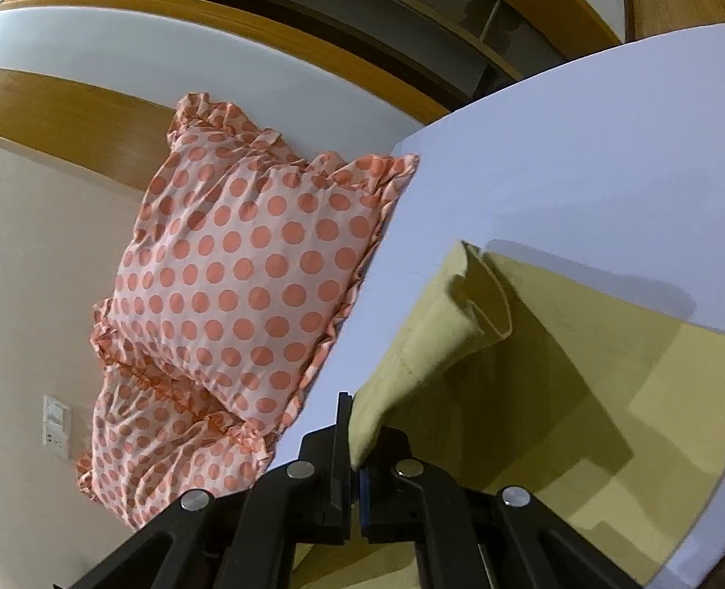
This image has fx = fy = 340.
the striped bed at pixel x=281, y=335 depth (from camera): no striped bed in view
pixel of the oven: oven not visible
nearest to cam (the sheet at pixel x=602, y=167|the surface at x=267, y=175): the sheet at pixel x=602, y=167
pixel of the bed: x=410, y=260
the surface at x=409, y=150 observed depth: 488 mm
